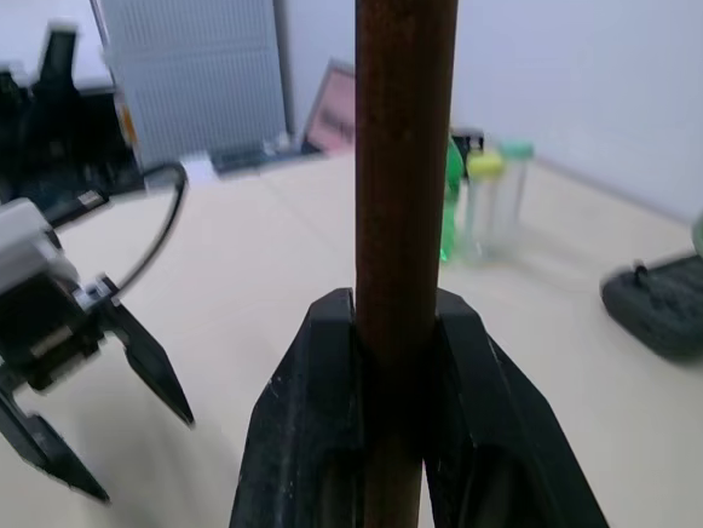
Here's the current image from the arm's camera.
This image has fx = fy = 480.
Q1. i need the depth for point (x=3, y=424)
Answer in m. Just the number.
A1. 0.195

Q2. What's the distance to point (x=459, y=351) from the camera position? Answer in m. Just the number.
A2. 0.069

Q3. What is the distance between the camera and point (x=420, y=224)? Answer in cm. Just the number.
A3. 6.6

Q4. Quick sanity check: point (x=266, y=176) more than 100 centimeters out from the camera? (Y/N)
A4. N

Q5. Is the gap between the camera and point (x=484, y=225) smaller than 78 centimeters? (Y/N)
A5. Y

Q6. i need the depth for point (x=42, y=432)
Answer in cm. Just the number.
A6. 20.2

